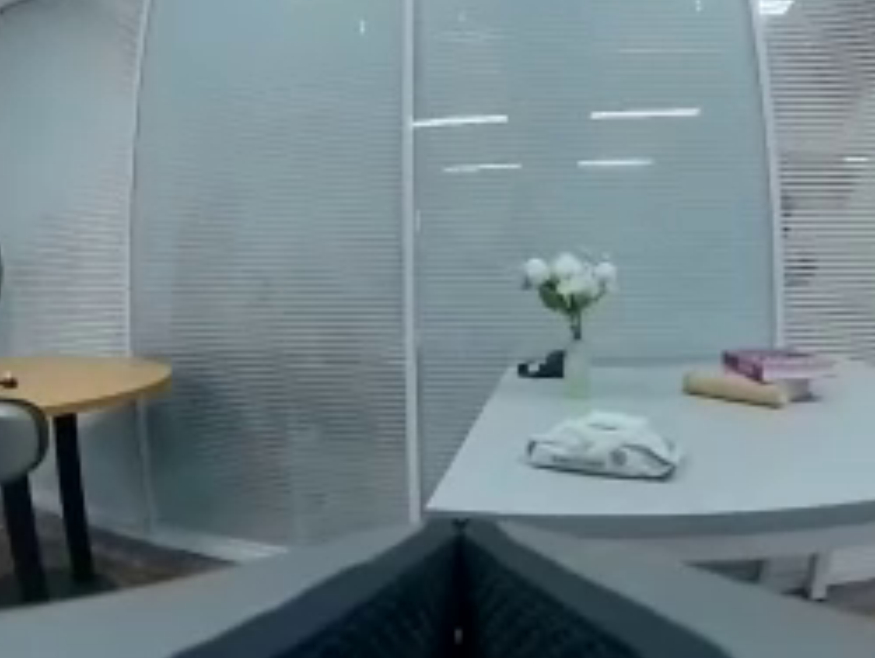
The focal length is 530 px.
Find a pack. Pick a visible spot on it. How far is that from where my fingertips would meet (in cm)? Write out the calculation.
Where the fingertips would meet: pixel (427, 517), depth ≈ 10.7 cm
Pack: pixel (596, 449), depth ≈ 63.5 cm
Forward = object depth - fingertip depth = 63.5 - 10.7 = 52.8 cm
Right of the fingertips ≈ 17.8 cm
Down from the fingertips ≈ 17.5 cm
Distance = √(forward² + right² + down²) = √(52.8² + 17.8² + 17.5²) = 58.4 cm
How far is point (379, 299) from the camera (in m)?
1.661
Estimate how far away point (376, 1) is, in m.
1.697
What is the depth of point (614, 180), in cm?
154.3
